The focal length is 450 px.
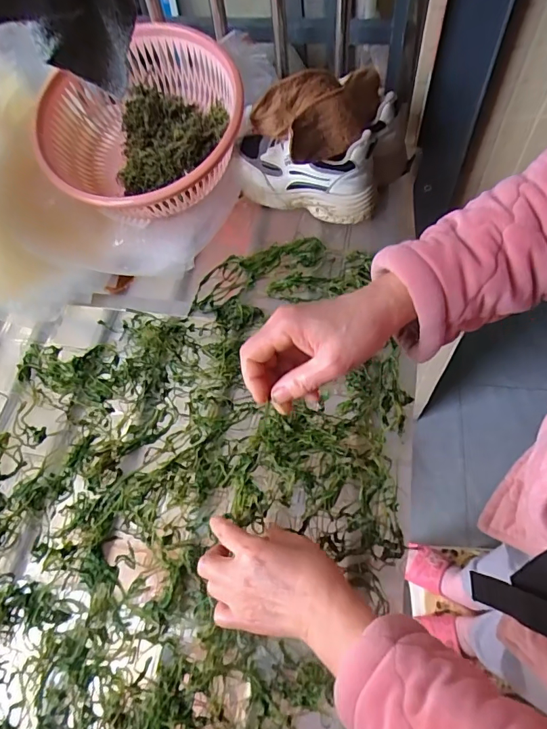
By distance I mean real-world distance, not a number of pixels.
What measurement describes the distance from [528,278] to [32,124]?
25.27 inches

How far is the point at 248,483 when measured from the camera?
1.532ft

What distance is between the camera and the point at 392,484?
1.522ft

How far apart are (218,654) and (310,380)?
28.1cm

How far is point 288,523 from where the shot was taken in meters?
0.452

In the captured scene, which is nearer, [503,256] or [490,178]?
[503,256]

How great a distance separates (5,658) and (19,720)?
54 millimetres

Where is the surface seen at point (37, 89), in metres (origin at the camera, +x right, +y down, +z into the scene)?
(-0.323, -0.377, 0.614)

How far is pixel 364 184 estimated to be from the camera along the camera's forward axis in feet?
2.027

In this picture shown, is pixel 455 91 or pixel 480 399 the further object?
pixel 480 399

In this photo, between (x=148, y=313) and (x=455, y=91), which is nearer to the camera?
(x=148, y=313)

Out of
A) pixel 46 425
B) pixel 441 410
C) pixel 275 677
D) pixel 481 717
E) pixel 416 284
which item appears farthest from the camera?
pixel 441 410

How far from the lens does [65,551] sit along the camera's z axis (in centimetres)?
46.4

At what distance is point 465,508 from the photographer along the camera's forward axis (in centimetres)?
156.3

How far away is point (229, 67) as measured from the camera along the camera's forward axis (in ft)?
1.914

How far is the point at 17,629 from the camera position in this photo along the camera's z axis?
0.436 metres

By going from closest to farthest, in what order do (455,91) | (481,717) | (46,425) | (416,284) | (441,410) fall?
(481,717) → (416,284) → (46,425) → (455,91) → (441,410)

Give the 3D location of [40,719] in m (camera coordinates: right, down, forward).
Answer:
(-0.209, 0.319, 0.402)

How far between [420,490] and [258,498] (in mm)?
1295

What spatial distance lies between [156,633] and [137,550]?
80 mm

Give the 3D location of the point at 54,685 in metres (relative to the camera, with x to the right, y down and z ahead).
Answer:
(-0.202, 0.297, 0.413)

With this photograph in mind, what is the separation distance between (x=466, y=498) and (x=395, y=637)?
1443 millimetres

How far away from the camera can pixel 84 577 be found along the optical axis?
0.452m
